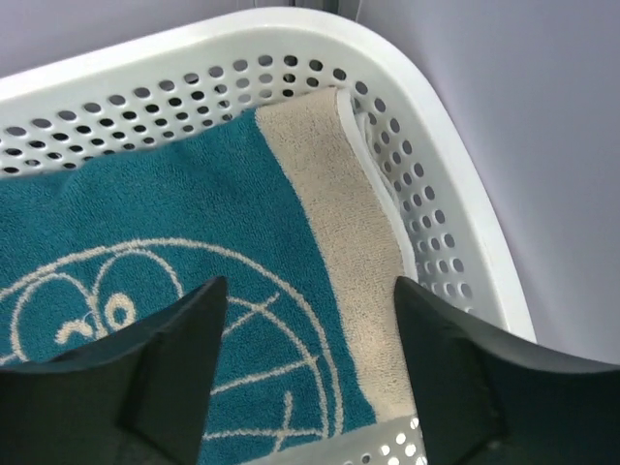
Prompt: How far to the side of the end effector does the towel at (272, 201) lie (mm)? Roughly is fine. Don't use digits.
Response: Twenty millimetres left

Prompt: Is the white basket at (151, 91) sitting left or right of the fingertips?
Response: Left

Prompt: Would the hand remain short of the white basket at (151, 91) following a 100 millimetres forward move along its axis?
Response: Nope

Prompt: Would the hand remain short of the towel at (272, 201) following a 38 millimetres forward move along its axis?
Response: Yep

